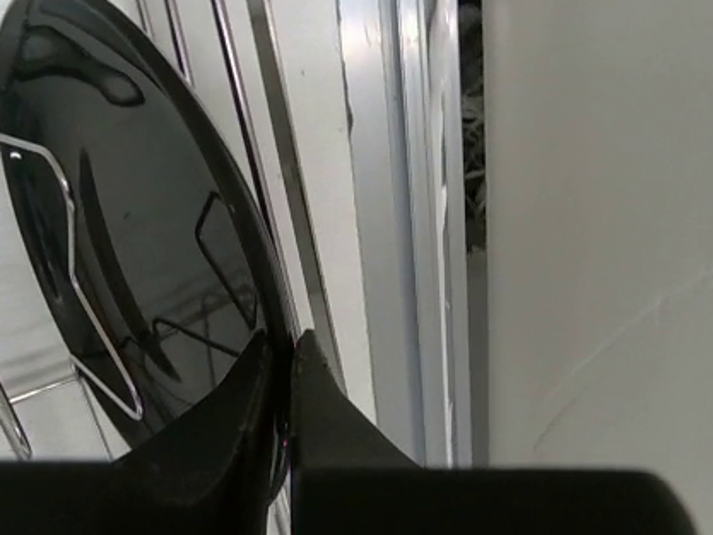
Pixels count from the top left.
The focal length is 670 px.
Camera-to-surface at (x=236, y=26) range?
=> Looks like 24.8 cm.
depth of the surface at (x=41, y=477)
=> About 3.2 cm from the camera.
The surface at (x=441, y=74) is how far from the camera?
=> 34.4 cm or so.
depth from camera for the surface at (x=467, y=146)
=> The camera is 36.5 cm from the surface at (x=467, y=146).
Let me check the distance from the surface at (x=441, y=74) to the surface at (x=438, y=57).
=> About 0.9 cm.
